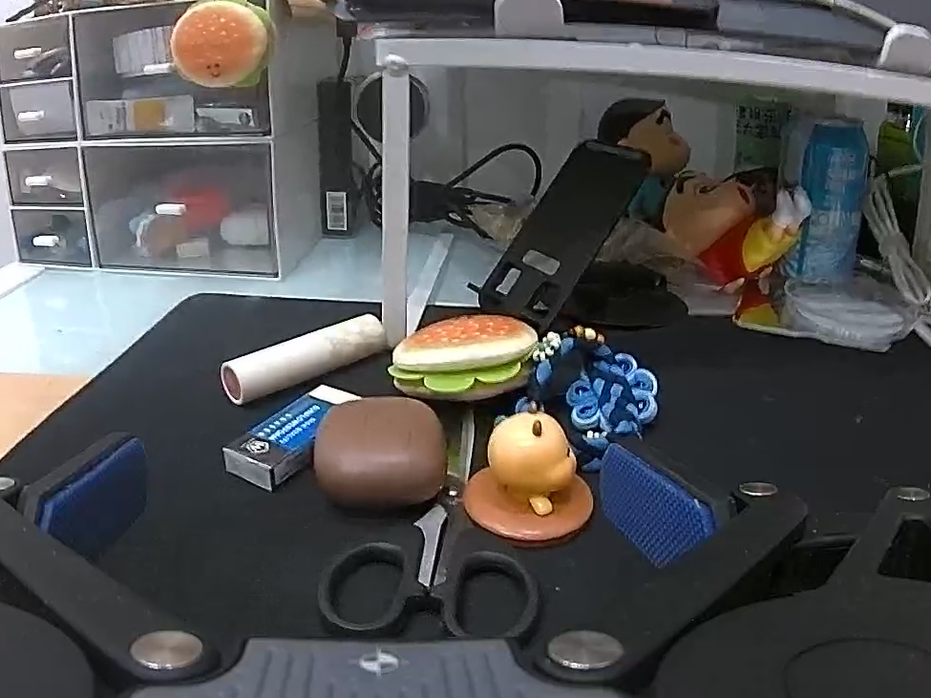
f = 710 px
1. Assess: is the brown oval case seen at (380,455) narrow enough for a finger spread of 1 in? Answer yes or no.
No
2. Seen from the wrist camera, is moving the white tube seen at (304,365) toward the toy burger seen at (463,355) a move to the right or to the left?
right
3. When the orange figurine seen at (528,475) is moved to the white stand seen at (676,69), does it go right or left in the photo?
right
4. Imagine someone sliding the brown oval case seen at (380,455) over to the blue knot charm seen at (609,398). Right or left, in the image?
right
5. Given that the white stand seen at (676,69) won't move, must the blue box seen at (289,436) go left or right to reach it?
right
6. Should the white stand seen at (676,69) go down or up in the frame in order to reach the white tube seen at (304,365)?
down
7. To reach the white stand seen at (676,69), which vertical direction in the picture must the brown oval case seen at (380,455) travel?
up
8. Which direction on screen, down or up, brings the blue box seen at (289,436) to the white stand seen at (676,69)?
up
